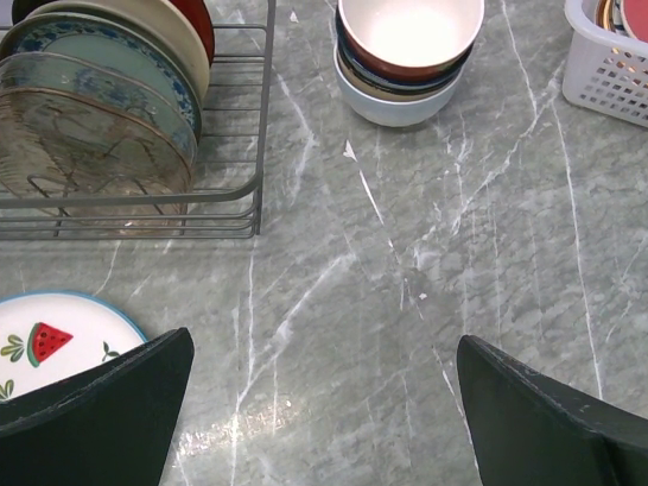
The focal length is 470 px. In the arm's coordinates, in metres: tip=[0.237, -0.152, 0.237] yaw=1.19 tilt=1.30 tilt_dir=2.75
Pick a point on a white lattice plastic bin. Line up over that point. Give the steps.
White lattice plastic bin: pixel (636, 82)
Spot straight below the gripper: (324, 430)
Error right in the picture ≈ 0.265 m
Error up in the picture ≈ 0.287 m
Picture right, in the arm's axes = (cos(yaw), sin(yaw)) = (cos(1.19), sin(1.19)) = (0.372, 0.928)
Picture up, in the arm's axes = (-sin(yaw), cos(yaw)) = (-0.928, 0.372)
Move = error right × picture right + error up × picture up = 0.265 × (0.372, 0.928) + 0.287 × (-0.928, 0.372) = (-0.168, 0.353) m
Target = tip + move = (0.237, -0.152) + (-0.168, 0.353) = (0.069, 0.201) m
Distance to move = √((-0.168)² + 0.353²) = 0.391 m
Lined up before moving (within 0.02 m)? 0.391 ≥ 0.02, so no
